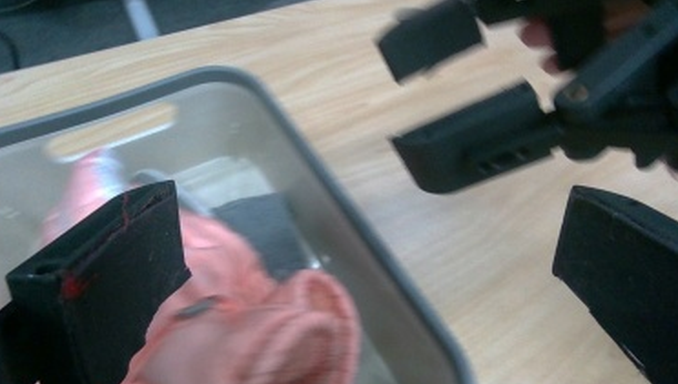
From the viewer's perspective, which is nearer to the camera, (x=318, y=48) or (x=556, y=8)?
(x=556, y=8)

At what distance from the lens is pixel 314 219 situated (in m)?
0.269

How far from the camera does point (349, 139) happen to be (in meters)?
0.364

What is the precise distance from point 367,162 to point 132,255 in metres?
0.290

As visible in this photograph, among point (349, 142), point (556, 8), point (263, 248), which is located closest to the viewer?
point (556, 8)

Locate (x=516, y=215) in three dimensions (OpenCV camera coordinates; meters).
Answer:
(0.148, 0.020, 0.332)

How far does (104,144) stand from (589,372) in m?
0.360

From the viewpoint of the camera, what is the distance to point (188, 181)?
1.043 feet

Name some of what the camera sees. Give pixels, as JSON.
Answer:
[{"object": "glove cuff", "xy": [256, 341]}]

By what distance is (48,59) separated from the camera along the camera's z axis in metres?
1.244

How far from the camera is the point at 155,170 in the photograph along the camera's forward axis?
30.5 centimetres

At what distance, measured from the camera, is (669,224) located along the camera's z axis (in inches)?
2.74

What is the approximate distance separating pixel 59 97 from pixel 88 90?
26 millimetres

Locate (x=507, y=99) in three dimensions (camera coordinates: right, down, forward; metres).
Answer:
(0.042, -0.023, 0.099)

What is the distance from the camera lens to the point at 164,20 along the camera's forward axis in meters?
1.401

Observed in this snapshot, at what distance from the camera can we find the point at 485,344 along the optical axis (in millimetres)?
268

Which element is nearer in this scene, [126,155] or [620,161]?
[126,155]

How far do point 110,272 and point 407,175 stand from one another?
300 millimetres
